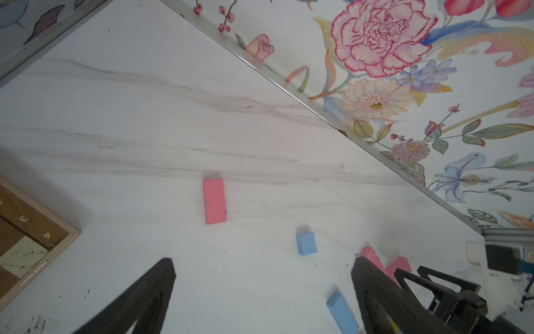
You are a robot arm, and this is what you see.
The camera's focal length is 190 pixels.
Which way, right or left in the image, would the pink block at [214, 187] be shoved if the blue cube at [306, 247] were pushed straight into it? Return JSON. Answer: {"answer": "left"}
Annotating this image, I draw a line starting at the gripper and ending at the pink block at [214, 187]. Does it head left or right? Return JSON. Answer: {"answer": "left"}
To close the sideways distance to the blue cube at [306, 247], should the arm shift right or left as seen by the wrist camera? Return JSON. Answer: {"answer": "right"}
